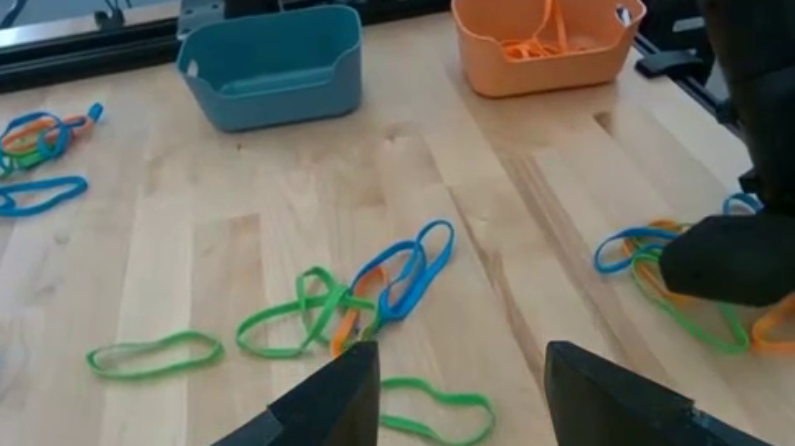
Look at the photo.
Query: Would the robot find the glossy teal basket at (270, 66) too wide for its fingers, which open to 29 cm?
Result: No.
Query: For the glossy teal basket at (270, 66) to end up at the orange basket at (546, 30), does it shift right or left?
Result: Right.
